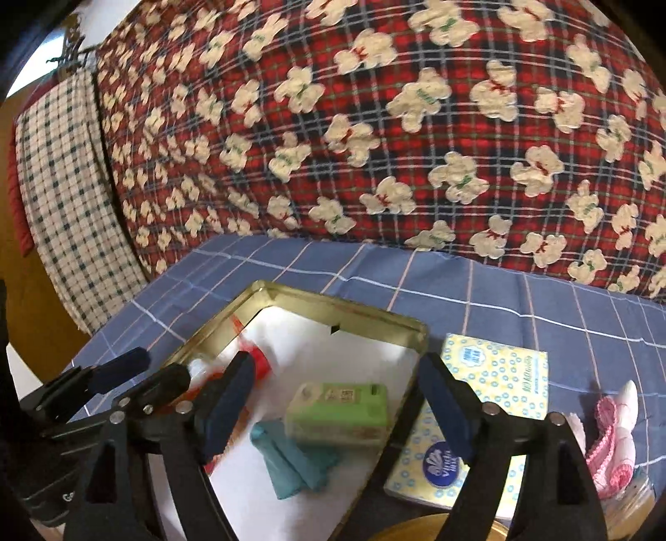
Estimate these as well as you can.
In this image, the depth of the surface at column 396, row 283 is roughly 12.8 in.
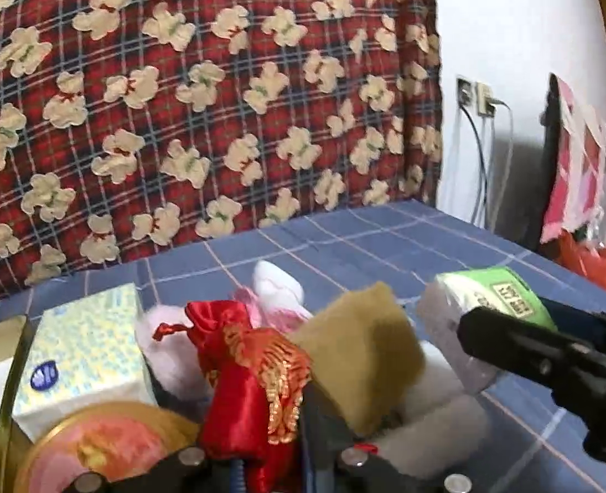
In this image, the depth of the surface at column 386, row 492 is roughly 2.3 in.
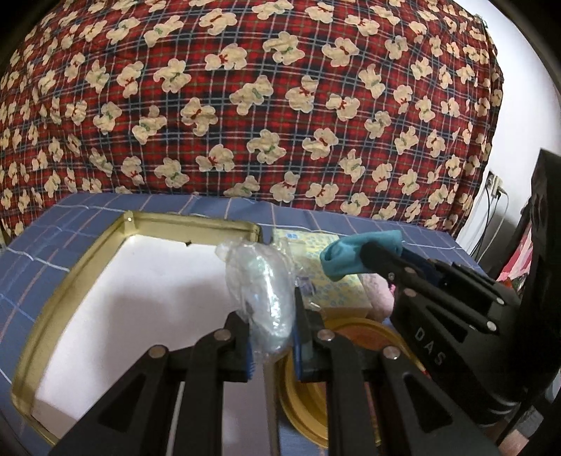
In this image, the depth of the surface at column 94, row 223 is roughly 11.1 in.
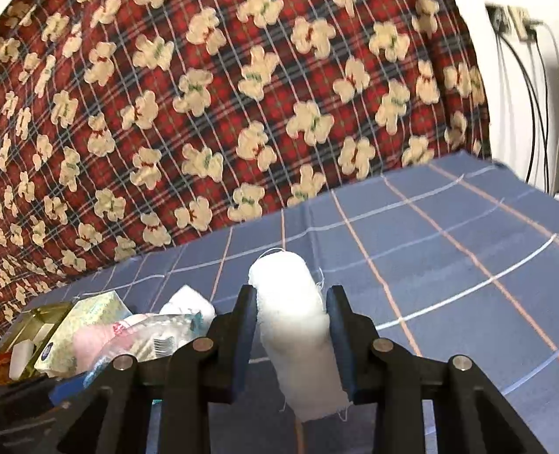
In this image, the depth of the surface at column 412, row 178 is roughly 15.2 in.
